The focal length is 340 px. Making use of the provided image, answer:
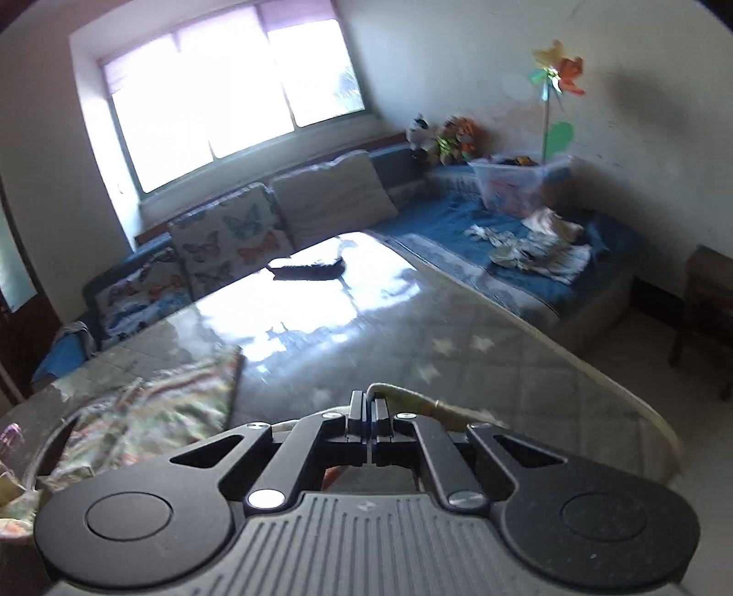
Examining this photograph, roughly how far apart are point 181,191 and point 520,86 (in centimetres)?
232.6

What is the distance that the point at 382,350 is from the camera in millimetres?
344

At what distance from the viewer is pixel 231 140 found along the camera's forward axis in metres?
2.283

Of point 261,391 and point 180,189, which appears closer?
point 261,391

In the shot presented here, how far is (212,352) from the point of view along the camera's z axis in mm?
441

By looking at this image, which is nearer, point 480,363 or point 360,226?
point 480,363

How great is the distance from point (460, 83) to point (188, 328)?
180.1cm

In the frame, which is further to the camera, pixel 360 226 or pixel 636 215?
pixel 360 226

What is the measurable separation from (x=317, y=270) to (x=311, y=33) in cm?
278.0

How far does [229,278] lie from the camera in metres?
1.686

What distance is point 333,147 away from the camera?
2.471 meters

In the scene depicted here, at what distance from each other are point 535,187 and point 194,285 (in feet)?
5.586

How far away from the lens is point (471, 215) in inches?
57.97

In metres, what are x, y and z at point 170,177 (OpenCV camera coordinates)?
(-1.565, -1.114, 2.212)

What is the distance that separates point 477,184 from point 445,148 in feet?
1.339

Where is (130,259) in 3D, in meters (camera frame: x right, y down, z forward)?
(-1.387, -0.343, 1.619)

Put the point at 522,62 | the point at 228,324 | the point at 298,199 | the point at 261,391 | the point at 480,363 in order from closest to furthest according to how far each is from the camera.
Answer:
1. the point at 480,363
2. the point at 261,391
3. the point at 228,324
4. the point at 522,62
5. the point at 298,199

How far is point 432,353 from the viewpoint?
319mm

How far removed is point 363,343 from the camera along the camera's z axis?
14.31 inches

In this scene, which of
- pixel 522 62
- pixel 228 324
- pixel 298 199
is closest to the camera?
pixel 228 324

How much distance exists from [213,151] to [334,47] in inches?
53.39

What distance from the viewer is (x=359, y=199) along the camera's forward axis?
1.810 meters

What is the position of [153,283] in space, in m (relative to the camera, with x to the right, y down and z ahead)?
(-1.176, -0.189, 1.602)
